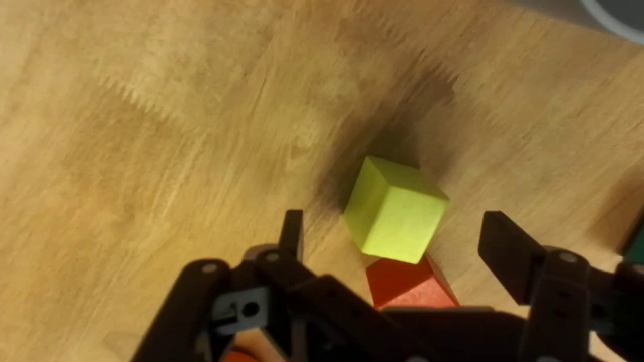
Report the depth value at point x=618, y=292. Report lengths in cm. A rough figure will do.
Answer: 11 centimetres
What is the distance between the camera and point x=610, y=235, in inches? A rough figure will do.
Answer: 8 inches
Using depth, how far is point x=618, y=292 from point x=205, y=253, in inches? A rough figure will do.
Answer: 7 inches
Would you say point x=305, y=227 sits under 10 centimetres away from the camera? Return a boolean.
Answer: false
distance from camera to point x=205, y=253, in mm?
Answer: 189 millimetres
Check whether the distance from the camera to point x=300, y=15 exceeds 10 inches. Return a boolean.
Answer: false
